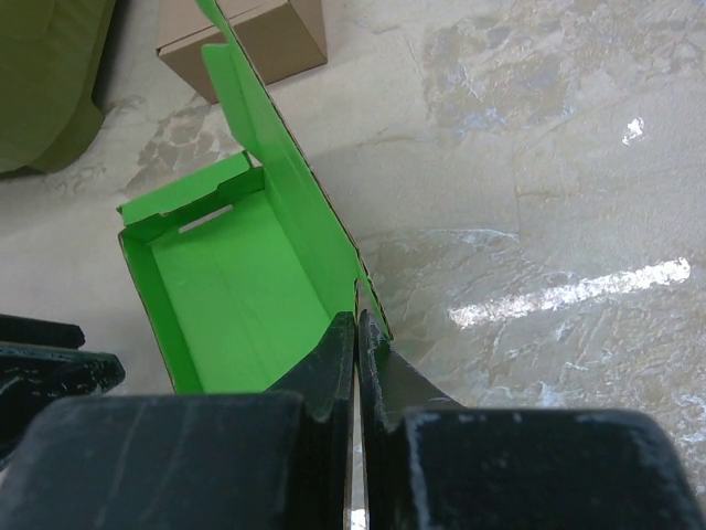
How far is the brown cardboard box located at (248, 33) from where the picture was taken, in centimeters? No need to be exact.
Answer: 25cm
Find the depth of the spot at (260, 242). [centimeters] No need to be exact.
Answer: 25cm
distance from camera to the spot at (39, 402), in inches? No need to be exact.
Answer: 6in
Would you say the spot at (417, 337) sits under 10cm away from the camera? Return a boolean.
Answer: false
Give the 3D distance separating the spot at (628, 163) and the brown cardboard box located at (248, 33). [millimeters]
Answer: 216mm
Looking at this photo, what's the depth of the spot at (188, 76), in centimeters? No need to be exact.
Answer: 28cm
